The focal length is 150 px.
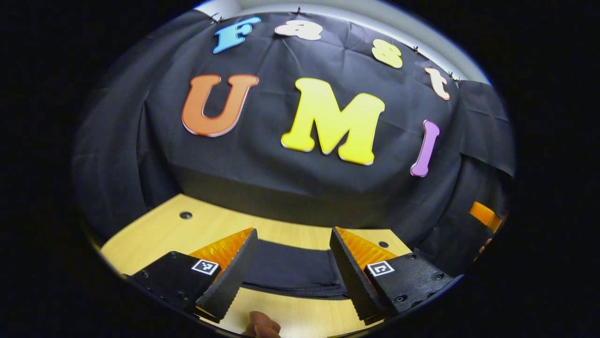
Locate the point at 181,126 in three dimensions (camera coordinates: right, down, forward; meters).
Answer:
(-0.497, -0.213, 0.464)

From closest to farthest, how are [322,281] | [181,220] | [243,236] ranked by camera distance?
[243,236] → [322,281] → [181,220]

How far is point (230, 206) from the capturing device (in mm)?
574

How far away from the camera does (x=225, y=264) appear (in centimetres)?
7.4

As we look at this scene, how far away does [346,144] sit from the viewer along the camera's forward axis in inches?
19.52

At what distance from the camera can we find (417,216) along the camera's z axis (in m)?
0.638

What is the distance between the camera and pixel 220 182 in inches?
20.39

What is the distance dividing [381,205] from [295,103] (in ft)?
1.938

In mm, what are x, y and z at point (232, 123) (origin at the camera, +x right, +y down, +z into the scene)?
(-241, -198, 480)

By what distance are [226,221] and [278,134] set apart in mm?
430

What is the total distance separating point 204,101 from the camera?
45.5 centimetres

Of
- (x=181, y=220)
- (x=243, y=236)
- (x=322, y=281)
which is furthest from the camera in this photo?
(x=181, y=220)

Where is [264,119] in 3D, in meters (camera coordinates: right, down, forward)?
(-0.118, -0.202, 0.483)

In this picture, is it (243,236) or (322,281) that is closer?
(243,236)

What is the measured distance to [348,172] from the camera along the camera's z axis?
0.518 m

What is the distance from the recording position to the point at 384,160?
0.507m

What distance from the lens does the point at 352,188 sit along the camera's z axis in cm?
53.3

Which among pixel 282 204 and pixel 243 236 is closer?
pixel 243 236

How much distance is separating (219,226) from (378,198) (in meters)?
0.650

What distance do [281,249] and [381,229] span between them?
54.2cm

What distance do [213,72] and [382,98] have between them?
2.334 feet

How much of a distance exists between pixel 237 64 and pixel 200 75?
18.4 centimetres
